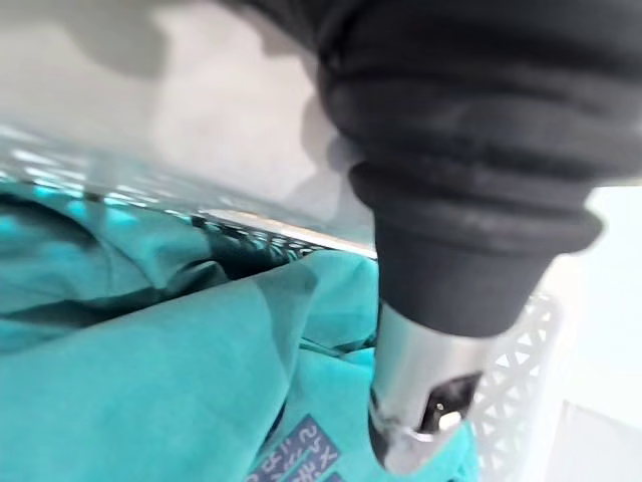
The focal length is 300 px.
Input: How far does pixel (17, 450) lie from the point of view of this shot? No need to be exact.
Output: 8 cm
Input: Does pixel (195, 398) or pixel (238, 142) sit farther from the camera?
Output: Pixel (195, 398)
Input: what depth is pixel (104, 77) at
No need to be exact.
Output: 5 cm
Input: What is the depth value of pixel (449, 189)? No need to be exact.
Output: 5 cm
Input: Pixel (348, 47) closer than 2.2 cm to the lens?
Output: No
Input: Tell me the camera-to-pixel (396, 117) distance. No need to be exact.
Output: 5 cm
